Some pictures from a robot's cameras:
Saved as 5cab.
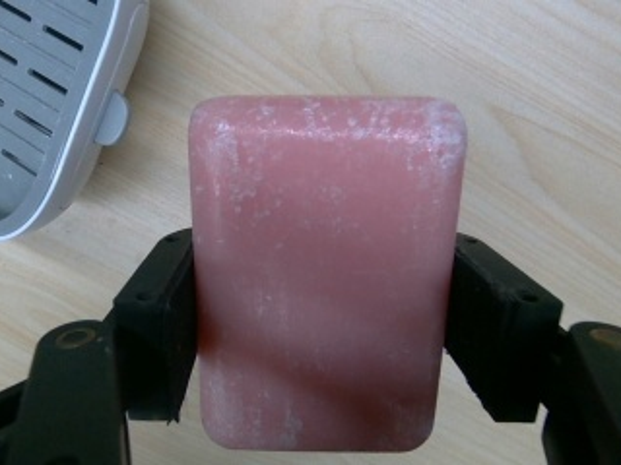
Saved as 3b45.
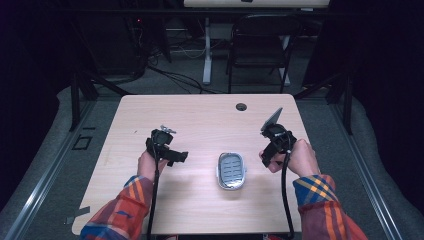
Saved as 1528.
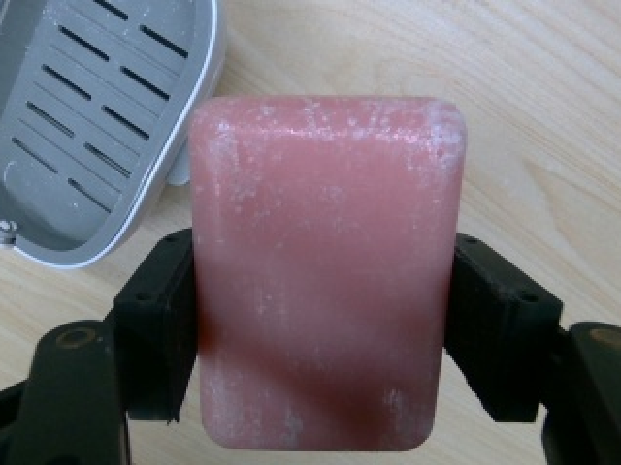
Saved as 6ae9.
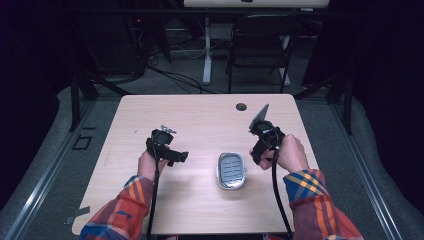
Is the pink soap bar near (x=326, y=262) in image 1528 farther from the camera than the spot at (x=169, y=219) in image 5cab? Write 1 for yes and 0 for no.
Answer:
0
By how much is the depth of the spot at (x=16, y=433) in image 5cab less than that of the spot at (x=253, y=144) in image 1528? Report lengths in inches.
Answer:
1 inch
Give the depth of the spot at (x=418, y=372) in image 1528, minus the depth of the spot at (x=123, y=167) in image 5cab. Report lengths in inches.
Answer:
-4 inches
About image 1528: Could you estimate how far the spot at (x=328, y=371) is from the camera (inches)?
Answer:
roughly 3 inches
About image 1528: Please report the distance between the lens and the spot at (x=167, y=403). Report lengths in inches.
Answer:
roughly 3 inches
